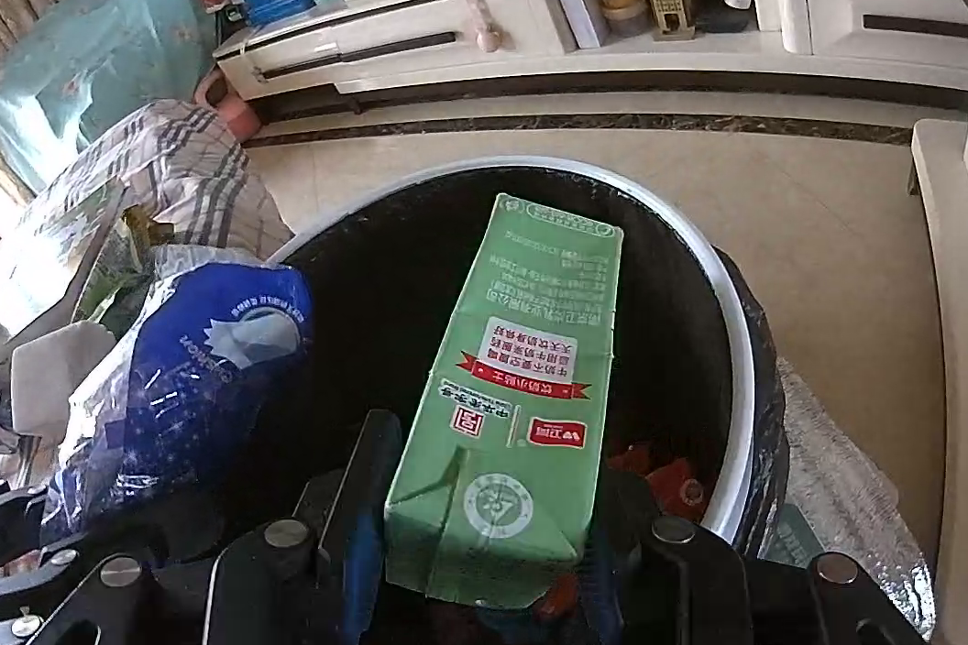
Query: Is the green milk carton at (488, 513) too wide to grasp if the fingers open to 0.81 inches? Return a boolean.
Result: true
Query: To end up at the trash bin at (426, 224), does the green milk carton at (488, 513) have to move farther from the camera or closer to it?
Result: farther
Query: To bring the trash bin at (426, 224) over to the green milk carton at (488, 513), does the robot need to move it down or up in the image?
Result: down
